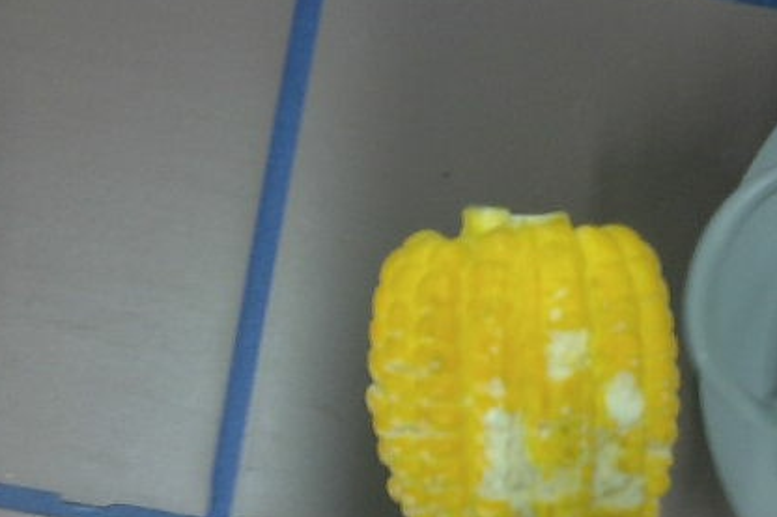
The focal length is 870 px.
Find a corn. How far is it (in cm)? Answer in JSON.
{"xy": [522, 398], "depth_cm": 12.7}
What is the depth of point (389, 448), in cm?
13.6
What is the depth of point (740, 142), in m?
0.331
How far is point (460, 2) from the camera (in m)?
0.325
